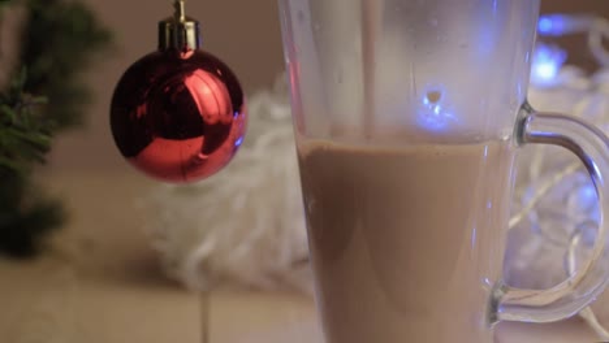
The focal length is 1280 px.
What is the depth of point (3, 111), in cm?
50.7
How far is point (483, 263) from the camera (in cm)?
48.0
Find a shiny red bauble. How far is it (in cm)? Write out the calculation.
Position in the image: (178, 114)
Endpoints: (111, 118), (245, 111)
Size in pixels = √((245 − 111)² + (118 − 111)²) = 134 px
Real size ≈ 5.0 cm
Distance from the camera = focal length × real size / size in pixels = 1280 × 5.0 / 134 = 47.8 cm
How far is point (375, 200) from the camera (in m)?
0.47
